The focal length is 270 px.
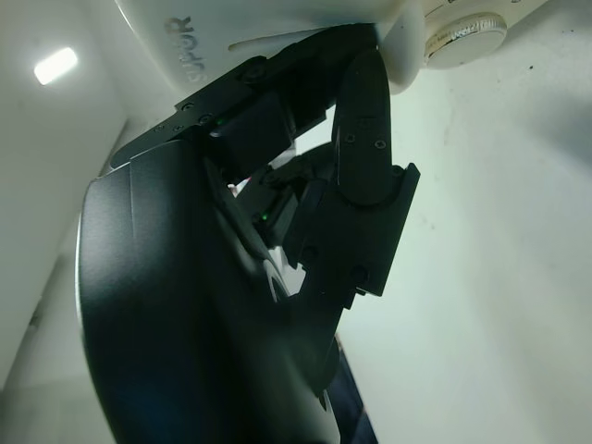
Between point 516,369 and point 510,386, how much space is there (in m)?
0.014

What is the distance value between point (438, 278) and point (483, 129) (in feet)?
0.284

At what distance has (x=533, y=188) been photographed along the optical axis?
0.094 meters

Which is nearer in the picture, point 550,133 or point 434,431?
point 550,133

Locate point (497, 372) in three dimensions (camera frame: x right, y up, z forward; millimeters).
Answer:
(106, -80, 138)

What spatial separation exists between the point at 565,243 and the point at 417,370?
0.170 m

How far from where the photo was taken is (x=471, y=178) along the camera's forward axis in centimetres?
11.6

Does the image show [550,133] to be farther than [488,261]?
No

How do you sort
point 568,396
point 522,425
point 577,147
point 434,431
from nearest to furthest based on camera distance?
point 577,147
point 568,396
point 522,425
point 434,431

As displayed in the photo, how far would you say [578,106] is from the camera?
0.245 ft

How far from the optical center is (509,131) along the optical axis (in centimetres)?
9.6

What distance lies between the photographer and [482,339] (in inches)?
5.51

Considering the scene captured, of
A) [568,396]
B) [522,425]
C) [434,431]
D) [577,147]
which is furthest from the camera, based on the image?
[434,431]

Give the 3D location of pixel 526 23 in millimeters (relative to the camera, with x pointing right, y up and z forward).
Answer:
(72, 58, 80)

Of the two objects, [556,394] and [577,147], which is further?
[556,394]

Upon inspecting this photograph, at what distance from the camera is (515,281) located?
0.367 ft

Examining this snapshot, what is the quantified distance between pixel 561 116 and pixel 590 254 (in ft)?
0.146

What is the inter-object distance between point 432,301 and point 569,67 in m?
0.135

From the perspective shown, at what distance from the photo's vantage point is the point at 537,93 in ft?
0.274

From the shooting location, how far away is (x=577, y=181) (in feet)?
0.266

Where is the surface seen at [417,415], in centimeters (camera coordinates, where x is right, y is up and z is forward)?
(11.4, -17.9, 24.2)

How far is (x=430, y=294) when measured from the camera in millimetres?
169
